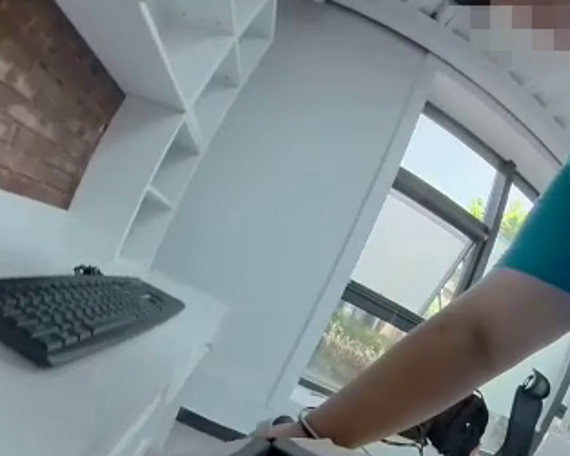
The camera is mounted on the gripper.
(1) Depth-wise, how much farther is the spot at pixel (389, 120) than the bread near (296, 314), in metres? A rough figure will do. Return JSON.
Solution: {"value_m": null}
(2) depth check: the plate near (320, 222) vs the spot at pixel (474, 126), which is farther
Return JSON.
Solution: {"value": null}
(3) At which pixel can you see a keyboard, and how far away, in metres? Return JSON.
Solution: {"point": [66, 315], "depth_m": 0.24}
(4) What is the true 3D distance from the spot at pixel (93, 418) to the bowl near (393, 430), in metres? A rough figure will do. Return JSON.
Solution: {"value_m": null}
